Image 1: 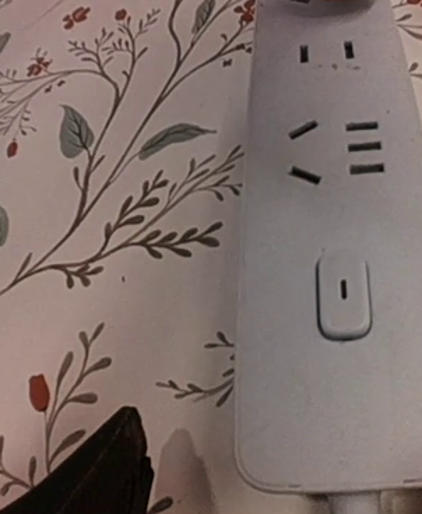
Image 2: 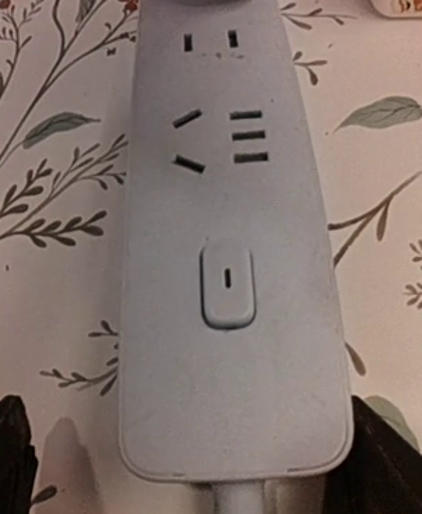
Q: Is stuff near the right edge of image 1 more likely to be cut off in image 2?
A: No
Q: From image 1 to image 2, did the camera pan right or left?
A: Right
